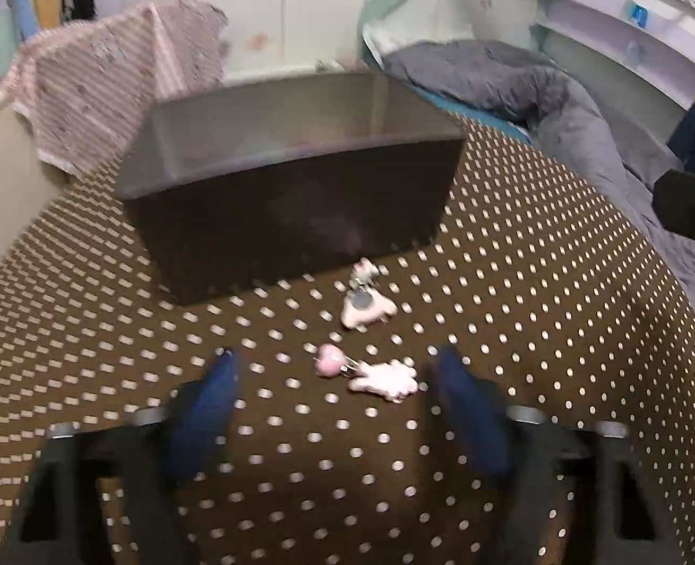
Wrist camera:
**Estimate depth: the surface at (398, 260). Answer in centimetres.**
approximately 16.6 cm

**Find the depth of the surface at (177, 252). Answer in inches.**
approximately 4.6 in

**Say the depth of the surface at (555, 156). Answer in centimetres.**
approximately 67.5 cm

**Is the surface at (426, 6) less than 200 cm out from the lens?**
yes

